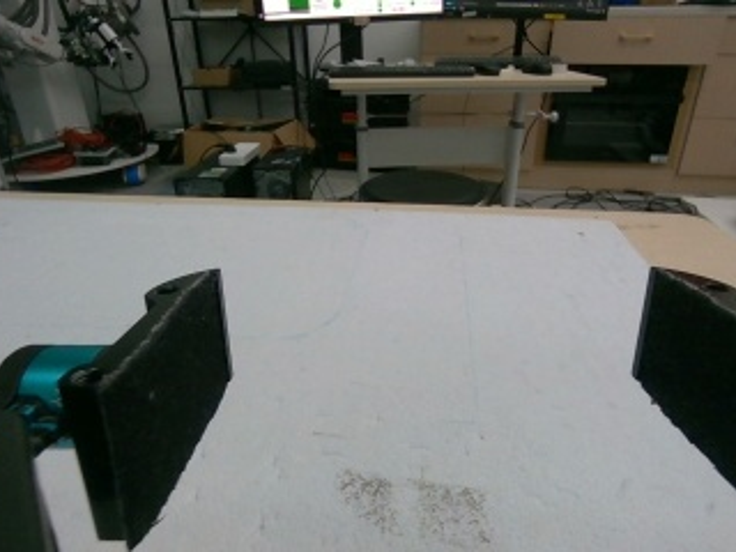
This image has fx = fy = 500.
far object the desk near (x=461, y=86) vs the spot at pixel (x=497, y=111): spot at pixel (x=497, y=111)
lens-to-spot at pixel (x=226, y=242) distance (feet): 1.2
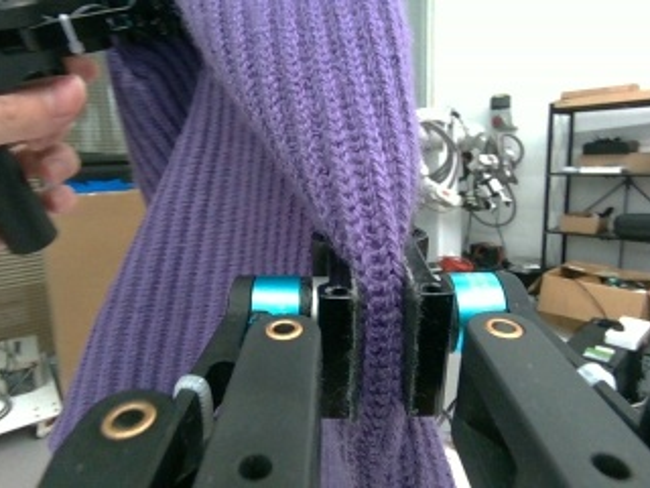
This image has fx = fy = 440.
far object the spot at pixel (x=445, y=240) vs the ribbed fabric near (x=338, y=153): spot at pixel (x=445, y=240)
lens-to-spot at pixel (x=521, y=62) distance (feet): 10.1
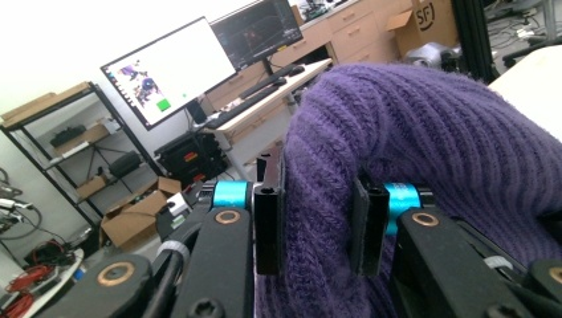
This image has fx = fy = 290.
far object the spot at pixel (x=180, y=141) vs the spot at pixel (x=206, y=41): spot at pixel (x=180, y=141)
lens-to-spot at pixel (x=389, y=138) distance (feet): 0.3
